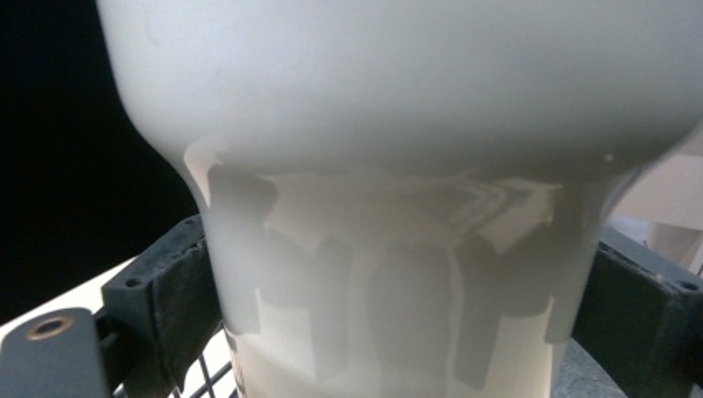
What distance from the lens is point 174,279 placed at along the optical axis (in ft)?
0.223

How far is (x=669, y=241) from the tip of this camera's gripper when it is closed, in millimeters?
1713

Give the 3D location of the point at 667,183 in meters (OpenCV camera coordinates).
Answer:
(0.972, -0.047, 1.098)

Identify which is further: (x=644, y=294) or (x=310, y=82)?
(x=644, y=294)

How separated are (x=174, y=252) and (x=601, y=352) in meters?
0.089

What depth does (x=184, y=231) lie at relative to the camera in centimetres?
8.0

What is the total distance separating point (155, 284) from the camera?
0.208 ft

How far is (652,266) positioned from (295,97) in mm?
72

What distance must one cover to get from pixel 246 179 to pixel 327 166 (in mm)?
13

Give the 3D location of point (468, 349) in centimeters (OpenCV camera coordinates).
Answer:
(2.0, 2.6, 6.1)

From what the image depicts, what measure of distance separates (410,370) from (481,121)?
44 mm

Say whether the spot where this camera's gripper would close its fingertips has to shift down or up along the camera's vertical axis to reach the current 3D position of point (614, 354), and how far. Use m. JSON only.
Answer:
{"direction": "down", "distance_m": 0.024}

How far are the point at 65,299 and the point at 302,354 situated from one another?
45.9cm

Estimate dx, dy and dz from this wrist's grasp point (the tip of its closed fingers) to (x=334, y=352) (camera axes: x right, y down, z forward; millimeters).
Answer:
(-12, 20, -50)

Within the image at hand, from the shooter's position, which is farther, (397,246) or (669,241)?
(669,241)

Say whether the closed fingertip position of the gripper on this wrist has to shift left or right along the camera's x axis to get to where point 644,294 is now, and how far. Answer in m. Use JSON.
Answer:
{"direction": "right", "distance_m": 0.044}

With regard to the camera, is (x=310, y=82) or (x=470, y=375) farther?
(x=470, y=375)

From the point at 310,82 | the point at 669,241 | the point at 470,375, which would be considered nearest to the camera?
the point at 310,82

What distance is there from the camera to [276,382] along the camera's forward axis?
0.070 m

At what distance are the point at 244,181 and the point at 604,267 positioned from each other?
0.233 ft

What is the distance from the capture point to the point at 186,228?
82 mm

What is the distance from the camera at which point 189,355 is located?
0.240ft

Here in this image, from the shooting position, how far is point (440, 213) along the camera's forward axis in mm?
50

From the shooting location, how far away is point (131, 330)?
63mm

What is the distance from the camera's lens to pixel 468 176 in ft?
0.156

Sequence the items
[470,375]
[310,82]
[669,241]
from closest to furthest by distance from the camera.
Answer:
[310,82], [470,375], [669,241]

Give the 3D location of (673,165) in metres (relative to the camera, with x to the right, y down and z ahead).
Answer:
(0.964, -0.100, 1.067)
